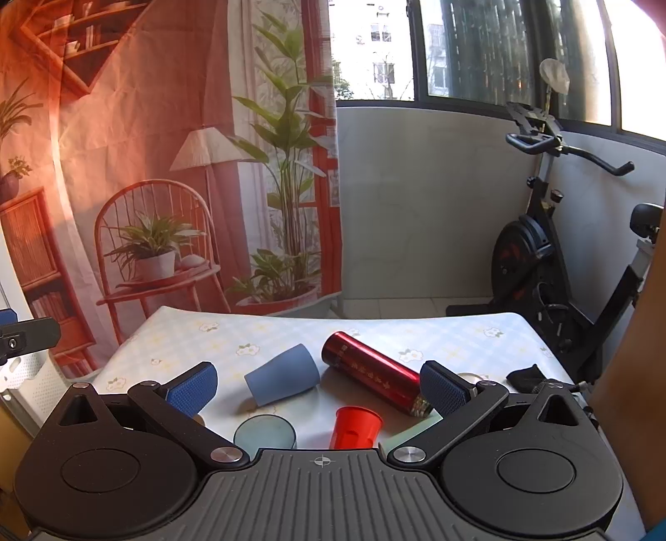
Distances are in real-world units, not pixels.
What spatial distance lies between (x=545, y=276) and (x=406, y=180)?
766mm

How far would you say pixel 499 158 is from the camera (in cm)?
127.5

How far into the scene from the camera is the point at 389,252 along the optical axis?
1572 mm

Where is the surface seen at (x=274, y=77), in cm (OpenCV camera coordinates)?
(-16.8, -70.9, 85.4)

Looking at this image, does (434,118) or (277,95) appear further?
(434,118)

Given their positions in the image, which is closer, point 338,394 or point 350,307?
point 338,394

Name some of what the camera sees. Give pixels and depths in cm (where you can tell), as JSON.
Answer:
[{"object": "red flask", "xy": [375, 373], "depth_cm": 44.8}, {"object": "small red cup", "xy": [356, 427], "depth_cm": 35.8}, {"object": "black cloth", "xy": [527, 377], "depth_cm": 44.5}, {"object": "exercise bike", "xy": [554, 266], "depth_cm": 93.8}, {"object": "bluish glass", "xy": [264, 431]}]

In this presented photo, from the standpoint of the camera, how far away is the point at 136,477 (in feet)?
0.144

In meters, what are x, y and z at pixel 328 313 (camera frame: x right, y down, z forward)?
(0.014, 0.106, 1.428)

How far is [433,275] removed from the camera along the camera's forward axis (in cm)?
161.9

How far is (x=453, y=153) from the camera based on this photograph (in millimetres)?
1296

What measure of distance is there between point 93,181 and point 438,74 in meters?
1.573

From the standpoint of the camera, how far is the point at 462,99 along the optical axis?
1.263m

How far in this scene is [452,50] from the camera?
3.811 feet

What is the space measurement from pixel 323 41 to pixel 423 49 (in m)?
0.644

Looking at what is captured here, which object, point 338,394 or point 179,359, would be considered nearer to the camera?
point 338,394

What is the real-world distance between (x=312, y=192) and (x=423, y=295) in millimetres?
906

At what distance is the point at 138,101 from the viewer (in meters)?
0.671
